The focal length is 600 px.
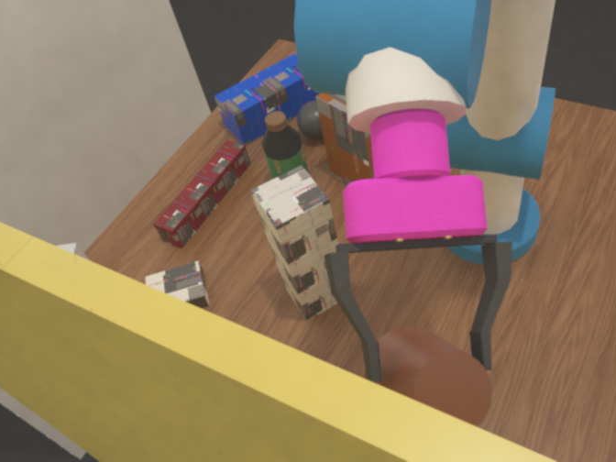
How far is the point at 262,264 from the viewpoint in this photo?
2.925ft

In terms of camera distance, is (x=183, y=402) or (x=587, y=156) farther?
(x=587, y=156)

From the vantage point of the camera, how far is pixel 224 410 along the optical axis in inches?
10.77

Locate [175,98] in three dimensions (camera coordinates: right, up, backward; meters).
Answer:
(-0.317, 0.318, -1.467)

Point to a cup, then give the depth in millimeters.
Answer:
(434,373), 358 millimeters

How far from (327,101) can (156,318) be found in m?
0.64

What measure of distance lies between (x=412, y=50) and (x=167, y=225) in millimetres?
606

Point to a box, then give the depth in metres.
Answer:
(299, 236), 0.692 metres

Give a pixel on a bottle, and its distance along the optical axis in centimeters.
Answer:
(282,146), 88.7 centimeters

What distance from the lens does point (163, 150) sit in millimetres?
1487

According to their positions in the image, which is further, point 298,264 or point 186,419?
point 298,264

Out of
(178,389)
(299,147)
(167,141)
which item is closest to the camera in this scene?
(178,389)

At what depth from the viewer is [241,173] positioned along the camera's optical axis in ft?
3.32

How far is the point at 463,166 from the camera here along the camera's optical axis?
2.356 ft

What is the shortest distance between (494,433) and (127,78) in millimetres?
1041

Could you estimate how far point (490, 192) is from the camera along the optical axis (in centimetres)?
74.9

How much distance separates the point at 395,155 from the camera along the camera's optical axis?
395mm

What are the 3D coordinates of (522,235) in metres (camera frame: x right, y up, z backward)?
(0.293, -0.006, -0.804)

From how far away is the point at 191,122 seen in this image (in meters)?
1.54

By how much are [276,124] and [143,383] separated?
1.955 ft
